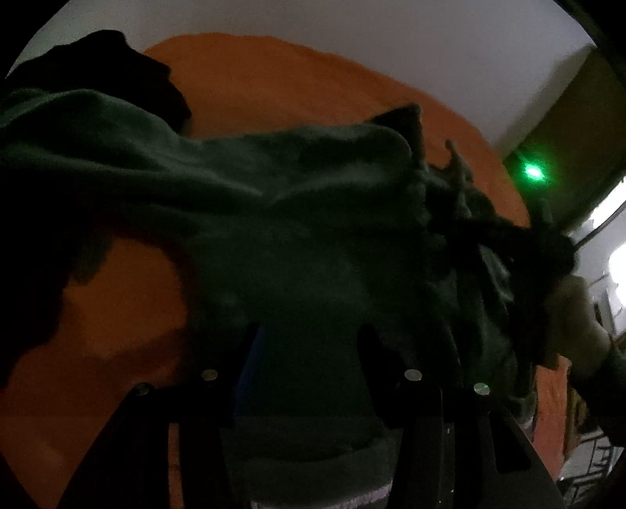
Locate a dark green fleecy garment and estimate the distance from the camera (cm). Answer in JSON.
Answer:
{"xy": [234, 187], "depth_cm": 19.2}

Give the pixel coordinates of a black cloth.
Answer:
(116, 63)

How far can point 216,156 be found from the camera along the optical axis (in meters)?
0.22

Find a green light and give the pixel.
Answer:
(534, 172)

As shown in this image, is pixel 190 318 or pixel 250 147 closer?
pixel 190 318

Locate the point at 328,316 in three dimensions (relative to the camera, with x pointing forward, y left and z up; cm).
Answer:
(19.0, -1.4, -4.2)

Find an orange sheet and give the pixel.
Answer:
(274, 78)

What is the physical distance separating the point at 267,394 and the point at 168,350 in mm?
78

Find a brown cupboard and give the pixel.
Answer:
[567, 109]

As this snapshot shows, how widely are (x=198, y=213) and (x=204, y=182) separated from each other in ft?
0.09

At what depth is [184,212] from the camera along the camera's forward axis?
0.585 ft

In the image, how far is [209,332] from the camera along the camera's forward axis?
15.9 centimetres

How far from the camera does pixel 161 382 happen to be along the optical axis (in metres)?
0.13

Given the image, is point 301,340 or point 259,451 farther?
point 301,340

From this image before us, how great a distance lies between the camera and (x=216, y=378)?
0.08 m

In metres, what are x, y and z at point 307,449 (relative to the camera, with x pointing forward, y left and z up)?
(0.133, 0.002, -0.129)

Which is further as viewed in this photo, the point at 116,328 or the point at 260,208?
the point at 260,208

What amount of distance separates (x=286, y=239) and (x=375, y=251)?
0.09 meters

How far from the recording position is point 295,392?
6.15 inches

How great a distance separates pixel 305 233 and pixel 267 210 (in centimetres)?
4.1

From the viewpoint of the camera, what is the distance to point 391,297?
0.22 metres

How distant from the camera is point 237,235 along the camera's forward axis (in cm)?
19.4

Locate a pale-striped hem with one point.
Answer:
[353, 502]
